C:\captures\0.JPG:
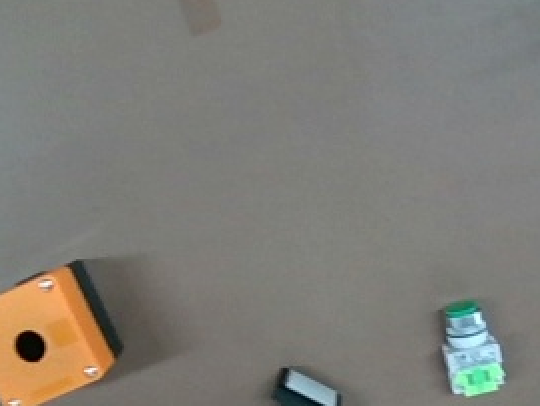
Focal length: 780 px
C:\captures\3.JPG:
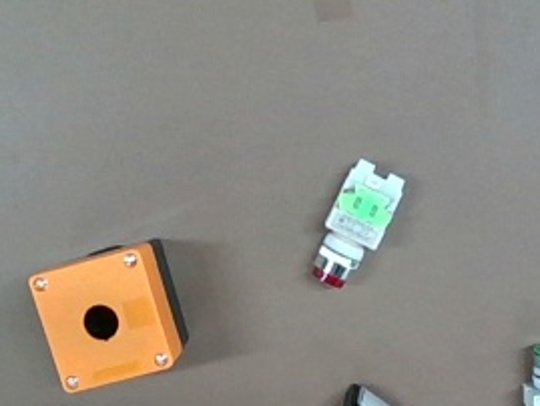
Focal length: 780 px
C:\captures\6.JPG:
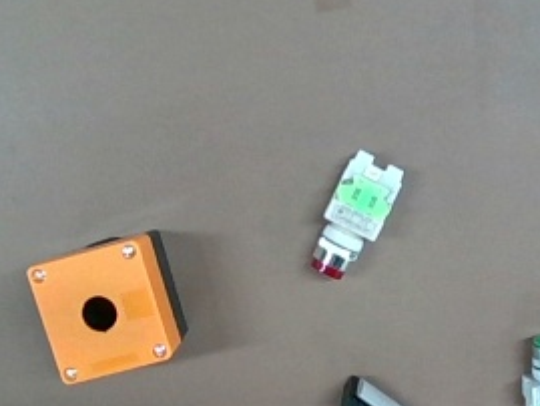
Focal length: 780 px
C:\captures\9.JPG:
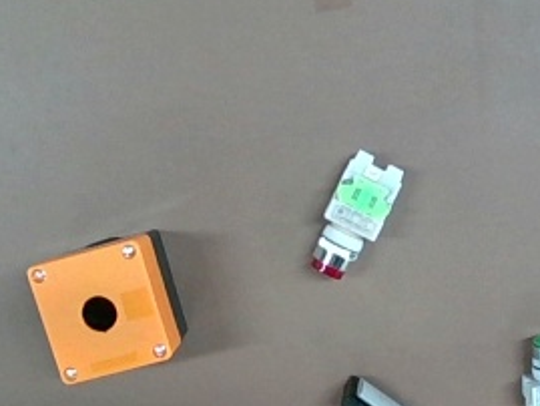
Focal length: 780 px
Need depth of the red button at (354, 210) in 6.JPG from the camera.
about 502 millimeters
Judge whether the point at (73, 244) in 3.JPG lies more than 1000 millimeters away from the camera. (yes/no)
no
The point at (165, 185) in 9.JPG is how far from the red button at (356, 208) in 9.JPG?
about 130 millimeters
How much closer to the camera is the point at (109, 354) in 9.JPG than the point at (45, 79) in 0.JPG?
82 millimeters
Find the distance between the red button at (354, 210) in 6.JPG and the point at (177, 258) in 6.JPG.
about 127 millimeters
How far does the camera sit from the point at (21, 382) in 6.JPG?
about 553 millimeters
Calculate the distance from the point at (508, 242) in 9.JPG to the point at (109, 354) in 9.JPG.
about 274 millimeters
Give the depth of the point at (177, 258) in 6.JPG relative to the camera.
about 538 millimeters
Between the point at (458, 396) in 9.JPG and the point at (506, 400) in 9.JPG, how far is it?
about 35 millimeters
